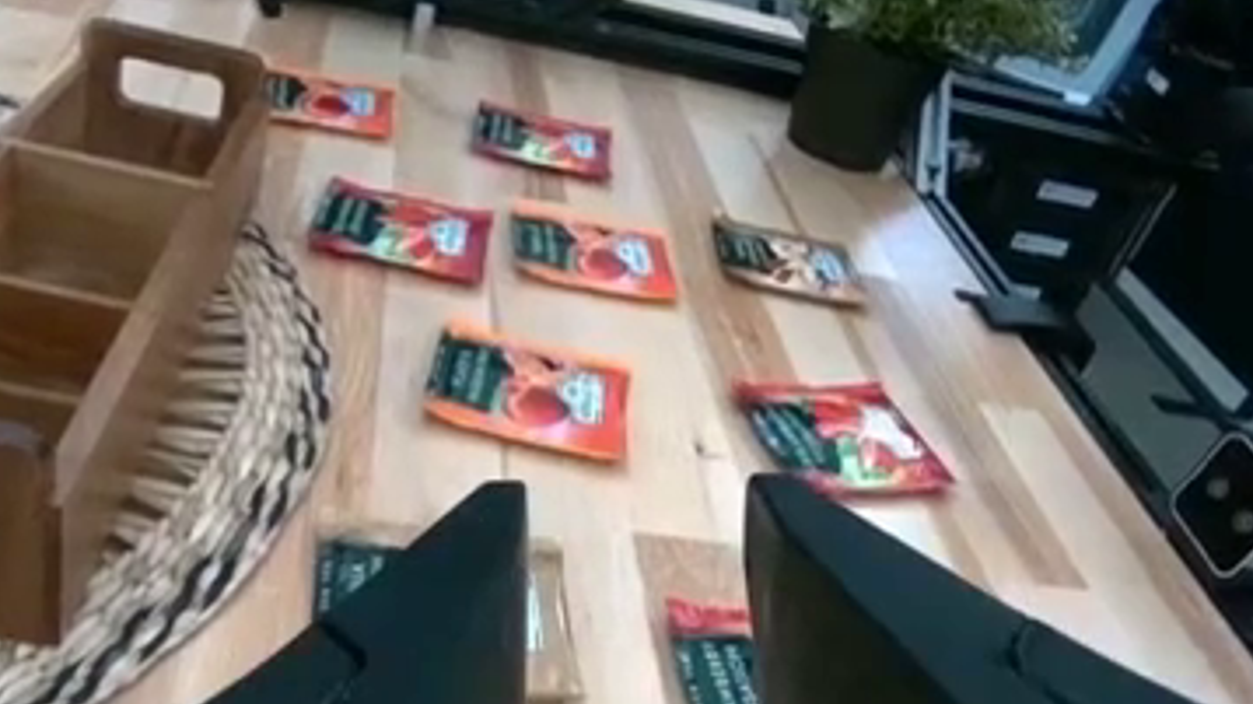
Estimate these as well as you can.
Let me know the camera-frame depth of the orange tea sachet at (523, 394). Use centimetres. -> 42.1 cm
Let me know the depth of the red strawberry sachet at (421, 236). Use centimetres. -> 49.5 cm
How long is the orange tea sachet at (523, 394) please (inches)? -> 2.9 in
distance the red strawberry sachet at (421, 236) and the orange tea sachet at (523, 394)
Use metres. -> 0.109 m
